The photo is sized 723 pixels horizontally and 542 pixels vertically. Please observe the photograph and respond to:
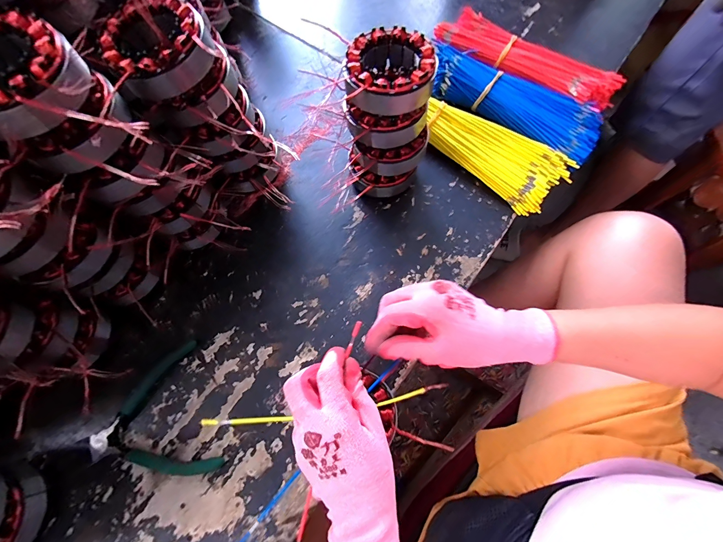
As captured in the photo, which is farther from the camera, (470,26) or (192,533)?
(470,26)

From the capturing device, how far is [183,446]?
325 mm

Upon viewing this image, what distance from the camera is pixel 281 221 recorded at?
1.360 ft

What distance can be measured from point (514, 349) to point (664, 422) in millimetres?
263

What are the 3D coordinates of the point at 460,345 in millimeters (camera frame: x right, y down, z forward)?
(83, 63, 266)

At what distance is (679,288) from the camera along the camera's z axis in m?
0.365

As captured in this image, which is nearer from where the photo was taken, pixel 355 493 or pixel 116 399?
pixel 355 493

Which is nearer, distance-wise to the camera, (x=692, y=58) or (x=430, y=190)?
(x=430, y=190)

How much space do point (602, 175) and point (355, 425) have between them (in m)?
0.759

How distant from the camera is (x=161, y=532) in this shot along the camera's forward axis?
0.977 ft

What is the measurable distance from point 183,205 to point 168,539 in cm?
32.4

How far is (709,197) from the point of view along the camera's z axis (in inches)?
26.08

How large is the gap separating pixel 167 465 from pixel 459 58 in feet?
1.969

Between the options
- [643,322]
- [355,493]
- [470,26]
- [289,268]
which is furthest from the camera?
[470,26]

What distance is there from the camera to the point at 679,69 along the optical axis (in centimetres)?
50.5

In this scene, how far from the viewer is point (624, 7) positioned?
0.525m

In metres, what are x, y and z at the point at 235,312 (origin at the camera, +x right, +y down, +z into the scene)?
(-0.149, 0.049, 0.374)

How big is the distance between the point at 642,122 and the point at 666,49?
10.8cm

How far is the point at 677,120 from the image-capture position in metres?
0.530

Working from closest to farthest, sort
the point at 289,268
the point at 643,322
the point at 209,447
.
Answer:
the point at 643,322, the point at 209,447, the point at 289,268

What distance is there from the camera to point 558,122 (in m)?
0.411

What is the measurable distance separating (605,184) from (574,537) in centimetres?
69.2

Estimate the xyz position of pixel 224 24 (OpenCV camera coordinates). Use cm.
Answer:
(-22.1, -39.7, 50.9)
